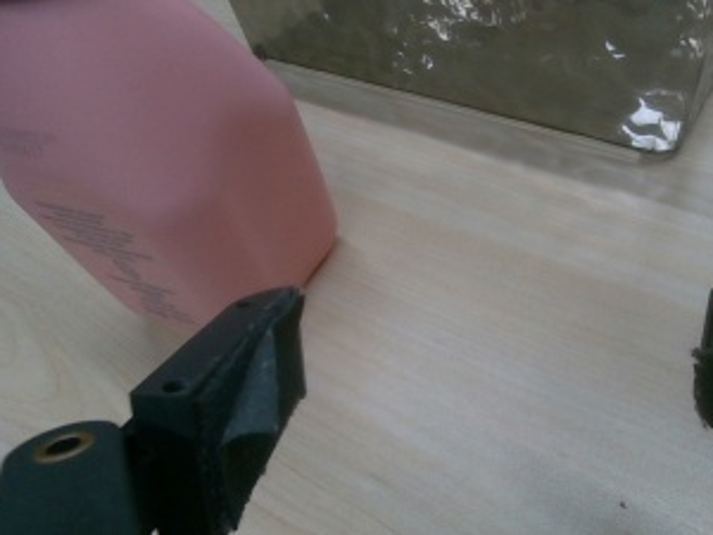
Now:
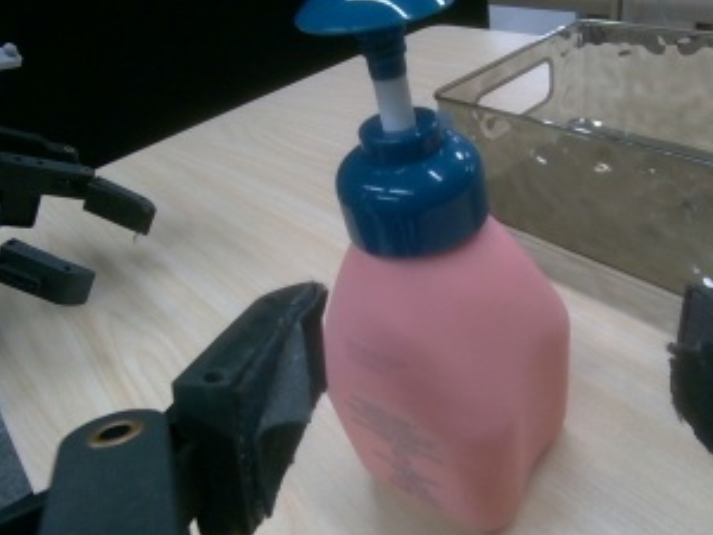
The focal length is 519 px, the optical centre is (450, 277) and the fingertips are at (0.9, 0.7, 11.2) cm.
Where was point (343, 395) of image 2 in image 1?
[33, 206]
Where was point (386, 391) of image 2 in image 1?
[55, 179]
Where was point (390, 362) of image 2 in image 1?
[39, 139]
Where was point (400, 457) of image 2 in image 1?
[126, 270]
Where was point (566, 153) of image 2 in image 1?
out of view
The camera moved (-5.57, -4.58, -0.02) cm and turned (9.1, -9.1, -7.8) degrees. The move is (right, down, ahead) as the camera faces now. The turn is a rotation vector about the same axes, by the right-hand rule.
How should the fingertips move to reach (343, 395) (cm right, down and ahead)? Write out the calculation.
Match in image 1: (33, 206)
Lens distortion: small
Without the rotation = (33, 206) rotated by (-9.1, 9.1, 7.8) degrees = (165, 248)
Disparity in x = 165 - 343 = -178 px
Pixels from centre = 165 - 450 = -285 px
Depth = (focal length * move right - pixels from centre * move ahead) / disparity = (519 * (-5.57) - (-285) * (-0.02)) / (-178) = (-2890.83 - 5.7) / (-178) = -2896.53 / (-178) = 16.3 cm
Right of the camera = (x - centre x) * depth / focal length = (343 - 450) * 16.3 / 519 = -3.4 cm
Down from the camera = (y - centre y) * depth / focal length = (395 - 277) * 16.3 / 519 = 3.7 cm
Offset = (right, down, depth) - fingertips = (-3.4, 3.7, 16.3) - (0.9, 0.7, 11.2) = (-4.3, 3.0, 5.1) cm
Would the fingertips close on that exact spot? no
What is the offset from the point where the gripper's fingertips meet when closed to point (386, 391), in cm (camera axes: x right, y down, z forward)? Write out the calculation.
Match in image 1: (55, 179)
Lens distortion: small
Without the rotation = (55, 179) rotated by (-9.1, 9.1, 7.8) degrees = (188, 227)
Disparity in x = 188 - 386 = -198 px
Pixels from centre = 188 - 450 = -262 px
Depth = (focal length * move right - pixels from centre * move ahead) / disparity = (519 * (-5.57) - (-262) * (-0.02)) / (-198) = (-2890.83 - 5.24) / (-198) = -2896.07 / (-198) = 14.6 cm
Right of the camera = (x - centre x) * depth / focal length = (386 - 450) * 14.6 / 519 = -1.8 cm
Down from the camera = (y - centre y) * depth / focal length = (391 - 277) * 14.6 / 519 = 3.2 cm
Offset = (right, down, depth) - fingertips = (-1.8, 3.2, 14.6) - (0.9, 0.7, 11.2) = (-2.7, 2.5, 3.4) cm
Would the fingertips close on that exact spot? no
